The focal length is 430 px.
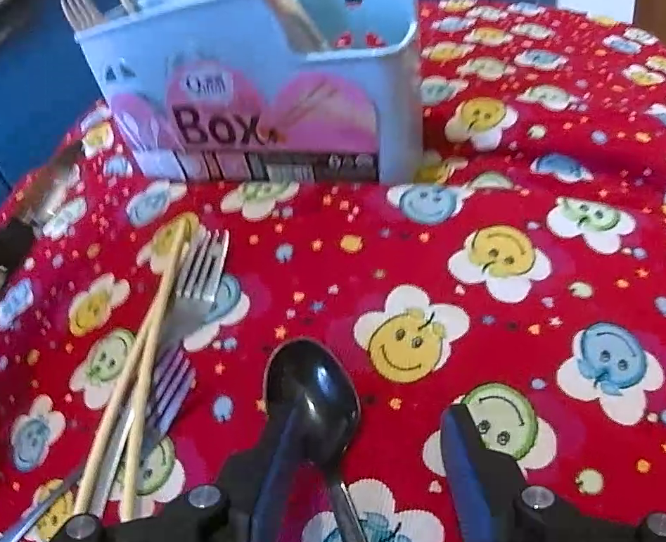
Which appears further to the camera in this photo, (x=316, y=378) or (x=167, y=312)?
(x=167, y=312)

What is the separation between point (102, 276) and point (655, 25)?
1.472 m

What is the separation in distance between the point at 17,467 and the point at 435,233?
0.223 m

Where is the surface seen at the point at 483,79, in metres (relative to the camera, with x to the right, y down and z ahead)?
(0.098, -0.131, 0.258)

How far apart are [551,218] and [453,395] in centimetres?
9.2

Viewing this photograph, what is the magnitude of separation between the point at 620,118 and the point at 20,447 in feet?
1.234

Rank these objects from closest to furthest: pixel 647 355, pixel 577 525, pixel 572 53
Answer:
1. pixel 577 525
2. pixel 647 355
3. pixel 572 53

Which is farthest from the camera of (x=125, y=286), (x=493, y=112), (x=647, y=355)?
(x=493, y=112)

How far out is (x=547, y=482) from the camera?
0.104 metres

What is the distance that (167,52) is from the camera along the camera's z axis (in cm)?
18.3

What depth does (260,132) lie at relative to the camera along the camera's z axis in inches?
8.25

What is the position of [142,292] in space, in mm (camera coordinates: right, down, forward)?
(-94, 9, 197)

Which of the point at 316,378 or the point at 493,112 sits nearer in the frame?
the point at 316,378

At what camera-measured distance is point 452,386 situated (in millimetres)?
132

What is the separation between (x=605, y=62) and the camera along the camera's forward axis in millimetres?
267

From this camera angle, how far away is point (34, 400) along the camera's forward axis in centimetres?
17.0

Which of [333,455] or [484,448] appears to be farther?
[333,455]

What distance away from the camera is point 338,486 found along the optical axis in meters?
0.116

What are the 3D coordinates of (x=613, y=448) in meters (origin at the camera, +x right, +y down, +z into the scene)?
(0.087, 0.054, 0.105)

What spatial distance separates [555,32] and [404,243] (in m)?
0.301

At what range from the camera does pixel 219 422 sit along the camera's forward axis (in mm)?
143

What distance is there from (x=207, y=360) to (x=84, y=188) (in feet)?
0.703

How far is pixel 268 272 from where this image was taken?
0.186 m
